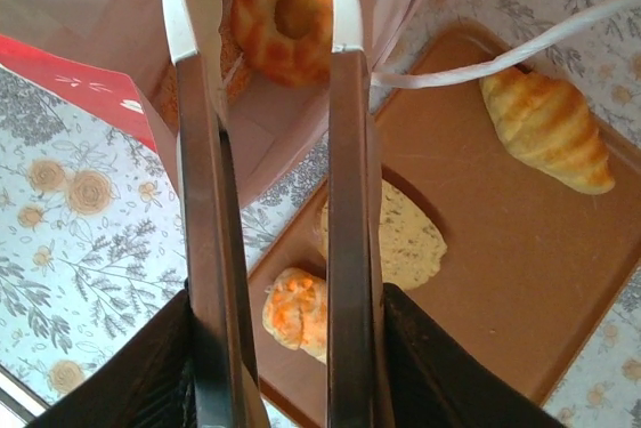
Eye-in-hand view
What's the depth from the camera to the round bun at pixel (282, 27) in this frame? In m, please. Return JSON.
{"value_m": 0.332}

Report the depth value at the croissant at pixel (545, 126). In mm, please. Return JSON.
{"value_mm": 365}

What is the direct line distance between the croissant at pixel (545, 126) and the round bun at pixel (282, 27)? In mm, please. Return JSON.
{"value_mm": 232}

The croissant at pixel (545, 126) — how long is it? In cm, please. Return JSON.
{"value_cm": 11.4}

